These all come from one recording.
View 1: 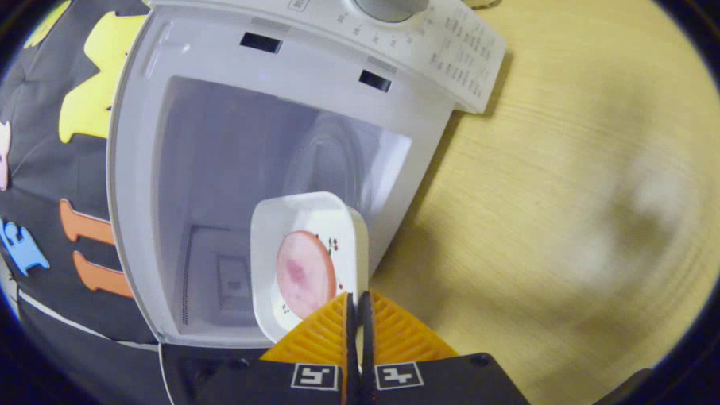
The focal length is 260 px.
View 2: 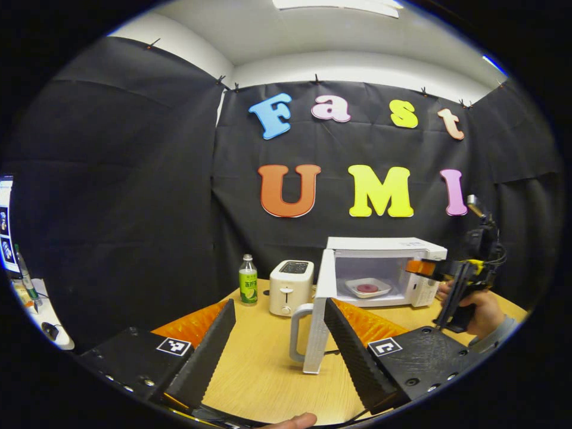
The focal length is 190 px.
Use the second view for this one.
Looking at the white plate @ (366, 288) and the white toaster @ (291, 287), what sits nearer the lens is the white toaster.
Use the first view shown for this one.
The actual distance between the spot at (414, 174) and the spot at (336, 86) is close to 0.111 metres.
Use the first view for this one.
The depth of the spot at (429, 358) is 0.077 metres.
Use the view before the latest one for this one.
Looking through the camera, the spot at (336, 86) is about 0.135 metres away.
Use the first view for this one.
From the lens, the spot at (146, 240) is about 0.126 metres away.
